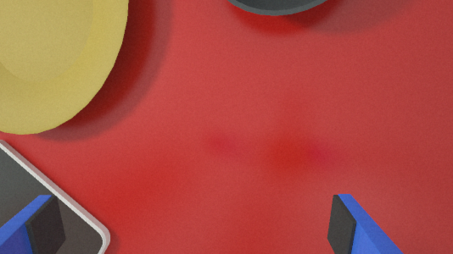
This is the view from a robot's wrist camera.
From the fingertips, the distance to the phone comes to 0.211 m.
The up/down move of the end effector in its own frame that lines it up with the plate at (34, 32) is 0.067 m up.
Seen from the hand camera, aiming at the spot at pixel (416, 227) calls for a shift down.
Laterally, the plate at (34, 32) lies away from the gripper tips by 0.156 m to the left.
